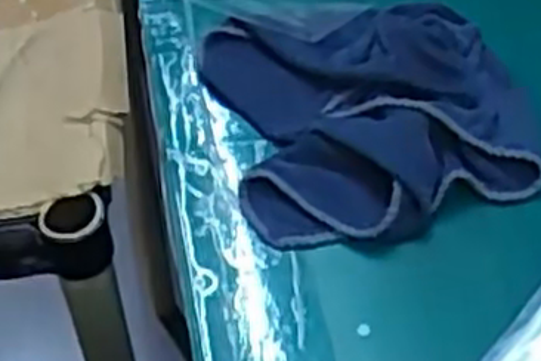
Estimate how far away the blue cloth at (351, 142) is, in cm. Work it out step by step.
Endpoints: (205, 88), (520, 90)
Actual size: about 14.7 cm
Size in pixels = sqrt((520 - 205)^2 + (90 - 88)^2) = 315 px
Focal length: about 980 px
Depth = focal length * actual size / size in pixels = 980 * 14.7 / 315 = 45.7 cm
